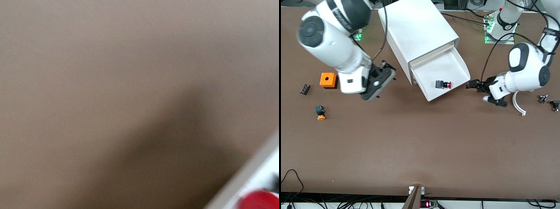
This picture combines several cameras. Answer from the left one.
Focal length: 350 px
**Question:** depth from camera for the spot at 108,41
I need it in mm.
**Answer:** About 319 mm

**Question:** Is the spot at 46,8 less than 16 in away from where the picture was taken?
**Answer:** Yep

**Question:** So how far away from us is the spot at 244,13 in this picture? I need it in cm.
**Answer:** About 40.6 cm

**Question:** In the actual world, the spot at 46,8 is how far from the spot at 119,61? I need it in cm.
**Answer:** About 8.2 cm

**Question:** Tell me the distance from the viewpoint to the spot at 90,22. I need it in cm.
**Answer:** About 30.6 cm

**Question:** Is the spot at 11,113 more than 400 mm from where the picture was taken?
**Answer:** Nope

